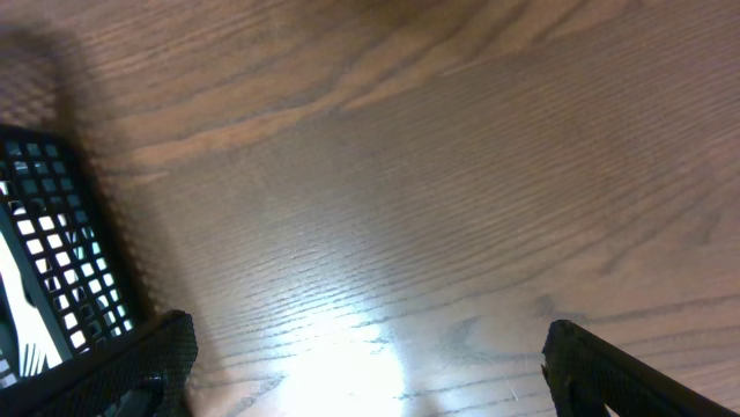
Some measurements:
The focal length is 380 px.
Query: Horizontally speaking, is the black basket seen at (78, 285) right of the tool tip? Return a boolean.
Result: false
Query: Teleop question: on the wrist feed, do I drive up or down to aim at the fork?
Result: down
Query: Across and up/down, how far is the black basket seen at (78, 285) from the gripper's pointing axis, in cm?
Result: left 18.6 cm and down 7.4 cm
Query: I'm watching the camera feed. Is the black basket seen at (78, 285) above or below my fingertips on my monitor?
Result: above
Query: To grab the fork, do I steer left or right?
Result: left
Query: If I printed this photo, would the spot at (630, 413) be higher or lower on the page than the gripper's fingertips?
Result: lower
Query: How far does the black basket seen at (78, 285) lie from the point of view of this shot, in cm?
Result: 23.9 cm
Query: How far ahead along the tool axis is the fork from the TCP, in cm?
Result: 14.6 cm
